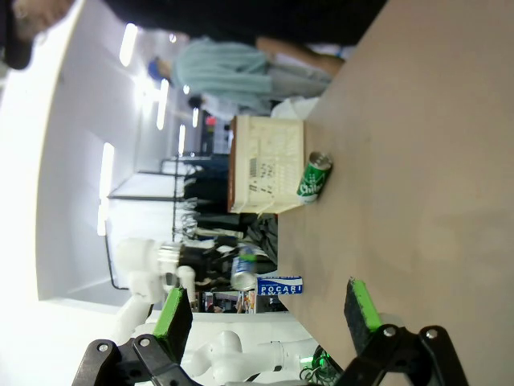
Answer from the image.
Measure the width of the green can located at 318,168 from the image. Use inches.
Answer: 2.1 inches.
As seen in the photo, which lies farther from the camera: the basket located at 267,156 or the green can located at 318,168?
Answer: The basket.
